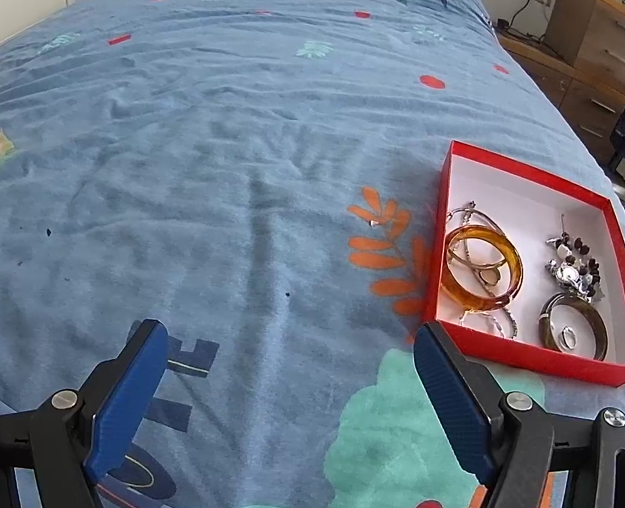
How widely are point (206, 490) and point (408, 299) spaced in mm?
185

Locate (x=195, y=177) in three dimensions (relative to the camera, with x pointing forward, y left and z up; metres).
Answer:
(0.309, 0.103, 0.067)

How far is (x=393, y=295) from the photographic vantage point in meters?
0.261

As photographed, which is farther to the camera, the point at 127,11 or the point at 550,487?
the point at 127,11

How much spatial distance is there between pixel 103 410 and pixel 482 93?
64.9 centimetres

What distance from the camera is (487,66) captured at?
0.658 metres

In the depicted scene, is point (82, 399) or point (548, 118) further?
point (548, 118)

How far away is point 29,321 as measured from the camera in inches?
8.09

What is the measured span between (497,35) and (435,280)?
1555 mm

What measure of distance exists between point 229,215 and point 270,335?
0.105 m

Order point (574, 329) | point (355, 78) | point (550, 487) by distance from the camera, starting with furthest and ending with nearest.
1. point (355, 78)
2. point (574, 329)
3. point (550, 487)

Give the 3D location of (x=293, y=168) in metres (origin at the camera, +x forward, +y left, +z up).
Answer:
(0.329, 0.017, 0.077)

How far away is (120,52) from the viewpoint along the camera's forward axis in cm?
46.8

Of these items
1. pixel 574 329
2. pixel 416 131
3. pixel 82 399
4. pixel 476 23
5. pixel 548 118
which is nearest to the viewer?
pixel 82 399

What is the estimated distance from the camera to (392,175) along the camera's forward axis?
1.122 feet

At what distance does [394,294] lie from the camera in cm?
26.1

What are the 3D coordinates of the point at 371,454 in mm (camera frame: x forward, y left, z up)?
(191, -35, -117)

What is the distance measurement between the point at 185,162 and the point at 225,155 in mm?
39

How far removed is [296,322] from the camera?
0.240 meters

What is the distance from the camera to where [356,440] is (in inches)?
7.71

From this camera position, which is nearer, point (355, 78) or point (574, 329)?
point (574, 329)

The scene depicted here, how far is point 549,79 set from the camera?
129.0cm

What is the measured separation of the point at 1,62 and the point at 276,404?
844 millimetres
